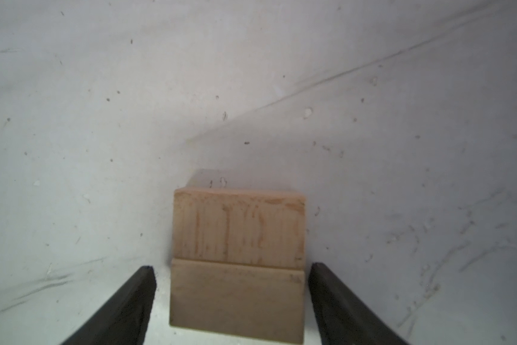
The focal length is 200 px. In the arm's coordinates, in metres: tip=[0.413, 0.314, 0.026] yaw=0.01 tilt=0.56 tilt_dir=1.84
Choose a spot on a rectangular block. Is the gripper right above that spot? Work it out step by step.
Rectangular block: pixel (242, 300)
Going straight down, the gripper lands at: (231, 277)
Error right in the image ≈ 0.005 m
Error up in the image ≈ -0.008 m
Image right, in the arm's axes = (cos(yaw), sin(yaw)) = (cos(0.01), sin(0.01)) = (1.000, 0.010)
Image up, in the arm's axes = (-sin(yaw), cos(yaw)) = (-0.010, 1.000)
Move = error right × image right + error up × image up = 0.005 × (1.000, 0.010) + (-0.008) × (-0.010, 1.000) = (0.005, -0.008) m
New position = tip + move = (0.413, 0.314) + (0.005, -0.008) = (0.418, 0.306) m
Distance to move = √(0.005² + (-0.008)²) = 0.009 m
Lined up (within 0.02 m)? 0.009 < 0.02, so yes
